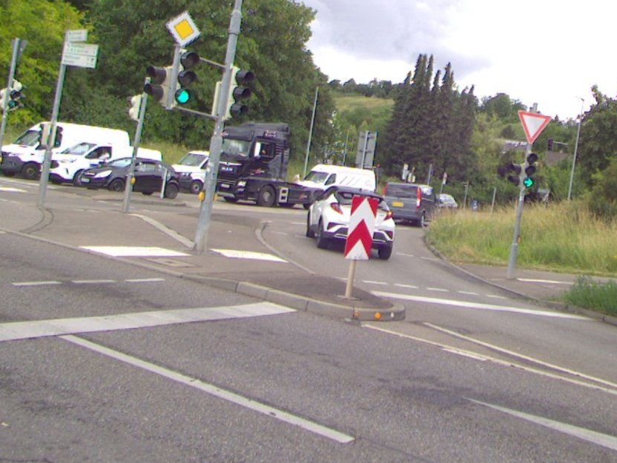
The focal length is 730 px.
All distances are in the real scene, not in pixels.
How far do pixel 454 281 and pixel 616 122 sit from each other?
30.6 m

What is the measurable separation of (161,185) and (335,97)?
44908 millimetres

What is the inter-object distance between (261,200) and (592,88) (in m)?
22.2

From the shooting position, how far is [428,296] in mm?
11927

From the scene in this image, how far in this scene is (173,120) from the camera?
186 feet

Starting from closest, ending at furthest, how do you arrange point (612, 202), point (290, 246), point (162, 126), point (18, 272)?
point (18, 272)
point (290, 246)
point (612, 202)
point (162, 126)

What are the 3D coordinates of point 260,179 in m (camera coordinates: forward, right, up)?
(33.62, -2.09, 2.29)

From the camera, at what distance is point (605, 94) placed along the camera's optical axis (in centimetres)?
4274

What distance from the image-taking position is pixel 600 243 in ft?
72.9

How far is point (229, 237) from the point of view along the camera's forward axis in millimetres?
16278

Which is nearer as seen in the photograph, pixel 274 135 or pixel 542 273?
pixel 542 273

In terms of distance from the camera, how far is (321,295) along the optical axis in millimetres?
9152

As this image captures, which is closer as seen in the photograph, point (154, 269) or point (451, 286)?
point (154, 269)

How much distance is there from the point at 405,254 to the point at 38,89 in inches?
1460

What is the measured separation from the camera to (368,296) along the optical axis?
9.67 m

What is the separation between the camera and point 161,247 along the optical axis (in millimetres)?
13056

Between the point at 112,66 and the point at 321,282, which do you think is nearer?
the point at 321,282

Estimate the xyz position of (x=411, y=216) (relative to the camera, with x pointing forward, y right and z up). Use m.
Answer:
(31.78, 4.52, 0.65)

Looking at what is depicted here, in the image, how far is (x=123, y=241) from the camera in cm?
1325

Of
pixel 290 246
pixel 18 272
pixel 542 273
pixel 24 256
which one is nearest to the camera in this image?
pixel 18 272

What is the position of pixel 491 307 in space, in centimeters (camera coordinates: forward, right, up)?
(1190, 302, -120)

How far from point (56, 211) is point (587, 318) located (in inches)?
455

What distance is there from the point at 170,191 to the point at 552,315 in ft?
69.4
